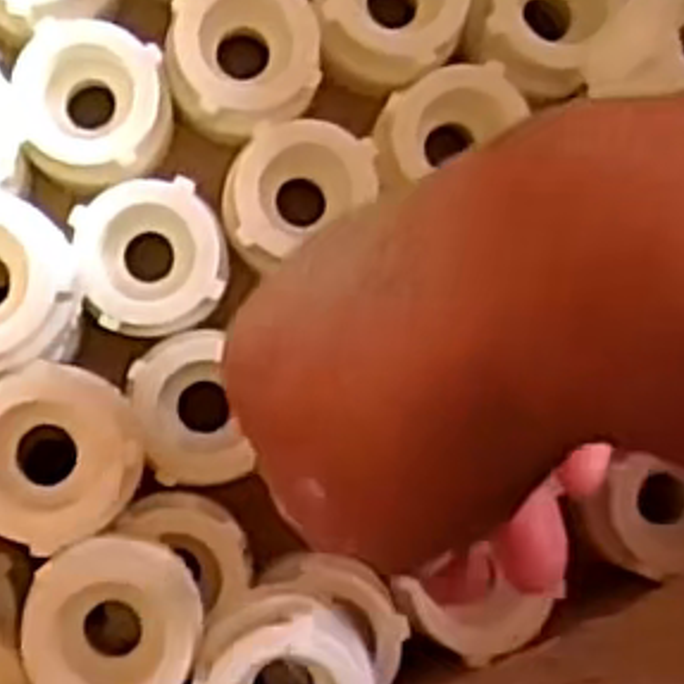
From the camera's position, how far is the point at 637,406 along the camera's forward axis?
181 millimetres

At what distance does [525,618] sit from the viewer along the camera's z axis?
363 mm

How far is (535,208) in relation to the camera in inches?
7.38

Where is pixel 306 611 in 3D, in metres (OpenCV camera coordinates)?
(-0.008, 0.059, 0.315)

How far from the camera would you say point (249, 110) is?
1.175 ft

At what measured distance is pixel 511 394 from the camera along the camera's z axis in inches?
7.47

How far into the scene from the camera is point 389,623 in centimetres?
35.6

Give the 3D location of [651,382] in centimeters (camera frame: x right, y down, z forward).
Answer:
(3.8, 0.5, 17.8)

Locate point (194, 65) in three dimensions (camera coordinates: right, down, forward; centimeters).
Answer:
(-3.7, -6.9, 35.9)

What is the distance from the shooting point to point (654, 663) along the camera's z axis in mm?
298

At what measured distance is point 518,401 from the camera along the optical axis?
0.190 m

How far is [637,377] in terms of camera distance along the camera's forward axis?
7.05 inches
